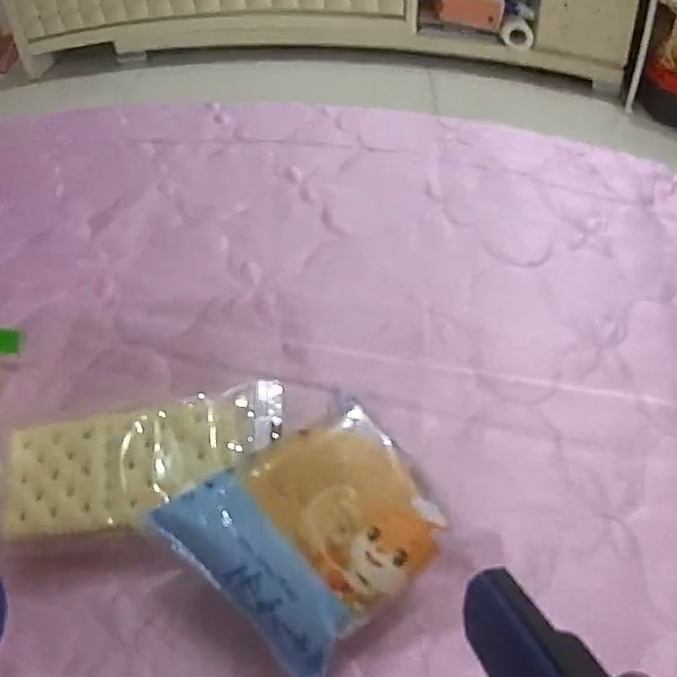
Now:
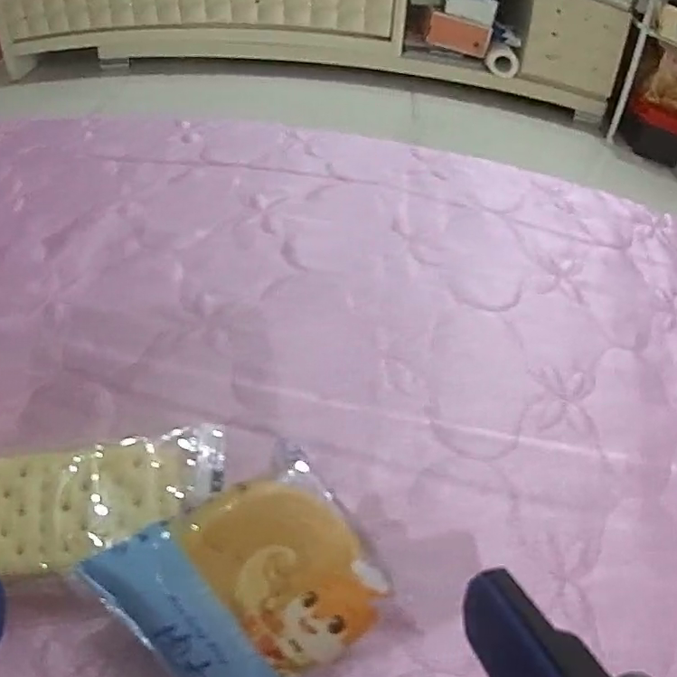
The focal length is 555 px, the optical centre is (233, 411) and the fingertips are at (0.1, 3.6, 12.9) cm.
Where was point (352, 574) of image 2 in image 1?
[412, 509]
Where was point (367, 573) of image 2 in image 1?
[426, 508]
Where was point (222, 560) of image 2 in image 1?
[286, 502]
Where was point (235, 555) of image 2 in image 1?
[299, 497]
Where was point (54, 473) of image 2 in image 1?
[117, 433]
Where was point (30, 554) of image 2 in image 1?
[96, 511]
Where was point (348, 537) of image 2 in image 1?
[406, 475]
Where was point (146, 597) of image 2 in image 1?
[216, 540]
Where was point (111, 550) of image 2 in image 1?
[179, 499]
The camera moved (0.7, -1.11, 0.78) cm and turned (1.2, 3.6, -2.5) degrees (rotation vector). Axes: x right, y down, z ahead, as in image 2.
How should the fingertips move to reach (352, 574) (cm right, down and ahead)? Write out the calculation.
Same point in image 1: (412, 509)
Lens distortion: small
Corrected for the turn = (412, 509) rotated by (-1.2, -3.6, 2.5) degrees = (370, 526)
Disparity in y = 526 − 574 = -48 px
Pixels from centre = 526 − 411 = 115 px
Depth = (focal length × move down − pixels from centre × move ahead) ÷ disparity = (555 × (-1.11) − 115 × 0.78) ÷ (-48) = (-616.05 − 89.7) ÷ (-48) = -705.75 ÷ (-48) = 14.7 cm
Right of the camera ≈ 3.3 cm
Down from the camera ≈ 4.5 cm
From the fingertips = (right, down, depth) − fingertips = (3.3, 4.5, 14.7) − (0.1, 3.6, 12.9) = (3.2, 0.9, 1.8) cm
Would the fingertips close on that exact spot? maybe
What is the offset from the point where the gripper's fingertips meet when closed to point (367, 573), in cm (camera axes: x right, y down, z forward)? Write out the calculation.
Same point in image 1: (426, 508)
Lens distortion: small
Corrected for the turn = (426, 508) rotated by (-1.2, -3.6, 2.5) degrees = (384, 525)
Disparity in y = 525 − 573 = -48 px
Pixels from centre = 525 − 411 = 114 px
Depth = (focal length × move down − pixels from centre × move ahead) ÷ disparity = (555 × (-1.11) − 114 × 0.78) ÷ (-48) = (-616.05 − 88.92) ÷ (-48) = -704.97 ÷ (-48) = 14.7 cm
Right of the camera ≈ 3.7 cm
Down from the camera ≈ 4.5 cm
From the fingertips = (right, down, depth) − fingertips = (3.7, 4.5, 14.7) − (0.1, 3.6, 12.9) = (3.6, 0.9, 1.8) cm
Would the fingertips close on that exact spot? maybe
